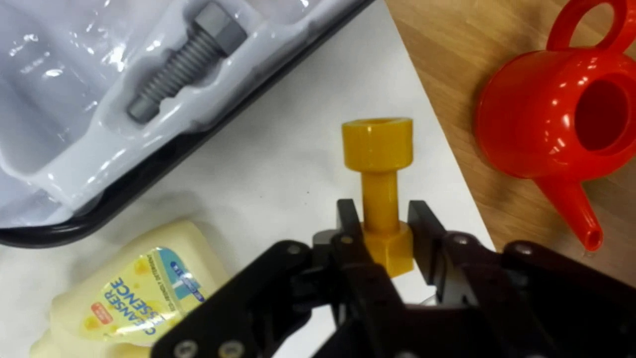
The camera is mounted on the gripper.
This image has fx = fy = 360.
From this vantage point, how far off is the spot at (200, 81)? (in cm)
approx. 13.7 cm

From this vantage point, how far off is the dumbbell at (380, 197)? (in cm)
approx. 15.5 cm

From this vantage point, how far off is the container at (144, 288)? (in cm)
approx. 16.7 cm

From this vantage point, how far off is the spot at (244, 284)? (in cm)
approx. 10.2 cm

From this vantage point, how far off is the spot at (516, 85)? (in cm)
approx. 28.2 cm

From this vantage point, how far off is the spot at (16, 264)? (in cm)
approx. 18.2 cm

